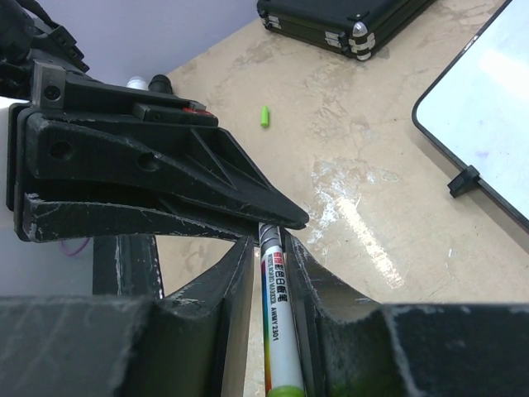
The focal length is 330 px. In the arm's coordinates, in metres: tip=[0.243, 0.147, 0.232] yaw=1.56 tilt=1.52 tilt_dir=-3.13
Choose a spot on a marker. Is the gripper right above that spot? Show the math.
Marker: pixel (283, 378)
Where the gripper would land: (267, 242)
Error right in the image ≈ 0.020 m
Error up in the image ≈ -0.062 m
Image right, in the arm's axes = (cos(yaw), sin(yaw)) = (cos(1.56), sin(1.56)) = (0.011, 1.000)
Image up, in the arm's axes = (-sin(yaw), cos(yaw)) = (-1.000, 0.011)
Move = error right × image right + error up × image up = 0.020 × (0.011, 1.000) + (-0.062) × (-1.000, 0.011) = (0.062, 0.019) m
Target = tip + move = (0.243, 0.147) + (0.062, 0.019) = (0.305, 0.166) m
Length of the move = √(0.062² + 0.019²) = 0.065 m
Lined up (within 0.02 m)? 0.065 ≥ 0.02, so no
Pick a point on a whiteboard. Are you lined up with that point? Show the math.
Whiteboard: pixel (473, 112)
Where the gripper would land: (267, 242)
Error right in the image ≈ 0.167 m
Error up in the image ≈ 0.203 m
Image right, in the arm's axes = (cos(yaw), sin(yaw)) = (cos(1.56), sin(1.56)) = (0.011, 1.000)
Image up, in the arm's axes = (-sin(yaw), cos(yaw)) = (-1.000, 0.011)
Move = error right × image right + error up × image up = 0.167 × (0.011, 1.000) + 0.203 × (-1.000, 0.011) = (-0.201, 0.169) m
Target = tip + move = (0.243, 0.147) + (-0.201, 0.169) = (0.042, 0.316) m
Length of the move = √((-0.201)² + 0.169²) = 0.263 m
Lined up (within 0.02 m)? 0.263 ≥ 0.02, so no
